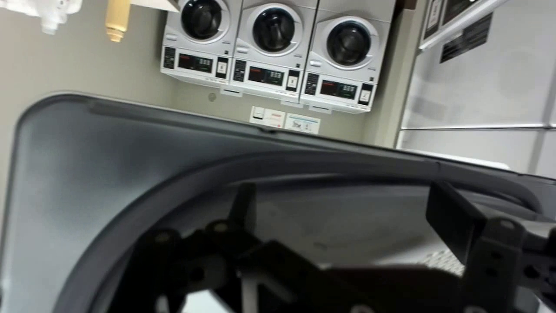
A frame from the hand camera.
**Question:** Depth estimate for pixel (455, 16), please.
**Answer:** 88.2 centimeters

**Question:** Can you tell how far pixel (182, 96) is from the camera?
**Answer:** 337.0 centimeters

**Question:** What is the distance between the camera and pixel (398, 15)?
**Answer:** 299.0 centimeters

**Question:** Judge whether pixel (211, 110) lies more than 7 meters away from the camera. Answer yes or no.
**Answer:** No

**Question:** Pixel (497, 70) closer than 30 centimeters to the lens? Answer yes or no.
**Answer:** No

